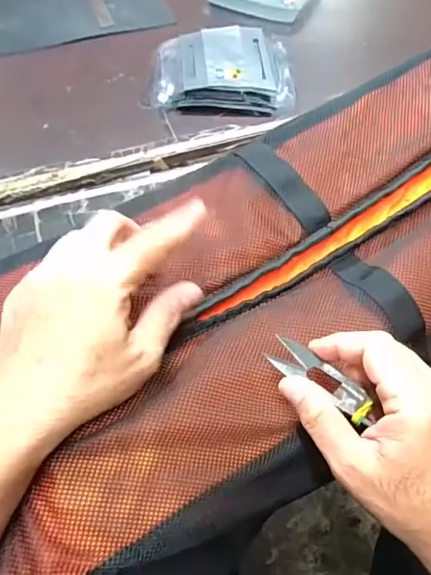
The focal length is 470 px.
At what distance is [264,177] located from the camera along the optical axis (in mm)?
411

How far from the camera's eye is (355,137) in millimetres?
430

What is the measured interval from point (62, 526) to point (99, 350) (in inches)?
4.26

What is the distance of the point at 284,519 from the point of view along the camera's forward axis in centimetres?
114.7

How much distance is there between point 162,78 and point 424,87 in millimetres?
677

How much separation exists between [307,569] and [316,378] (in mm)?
1032

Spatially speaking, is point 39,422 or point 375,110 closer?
point 39,422

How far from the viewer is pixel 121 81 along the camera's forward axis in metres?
1.040

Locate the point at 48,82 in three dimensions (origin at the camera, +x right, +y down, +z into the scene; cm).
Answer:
(-32.4, -39.9, 105.0)

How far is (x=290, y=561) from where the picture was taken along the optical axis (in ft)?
3.623

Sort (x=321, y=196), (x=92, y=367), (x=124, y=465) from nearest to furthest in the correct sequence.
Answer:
(x=92, y=367) < (x=124, y=465) < (x=321, y=196)

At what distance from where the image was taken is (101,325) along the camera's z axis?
272 millimetres

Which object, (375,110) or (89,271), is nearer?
(89,271)

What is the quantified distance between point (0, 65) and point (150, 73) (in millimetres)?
315

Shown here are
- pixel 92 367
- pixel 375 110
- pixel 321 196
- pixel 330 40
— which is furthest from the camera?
pixel 330 40

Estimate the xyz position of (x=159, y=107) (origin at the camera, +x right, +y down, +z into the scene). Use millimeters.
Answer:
(-102, -338, 982)

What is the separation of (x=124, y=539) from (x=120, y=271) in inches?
6.35

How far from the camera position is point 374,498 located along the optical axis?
0.814ft

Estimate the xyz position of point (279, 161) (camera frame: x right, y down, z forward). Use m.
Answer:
(0.056, -0.105, 0.416)

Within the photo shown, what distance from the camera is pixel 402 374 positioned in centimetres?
25.0

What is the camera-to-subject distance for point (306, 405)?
0.277 m

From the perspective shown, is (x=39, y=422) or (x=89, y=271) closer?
(x=39, y=422)

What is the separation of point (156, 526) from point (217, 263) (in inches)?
7.55
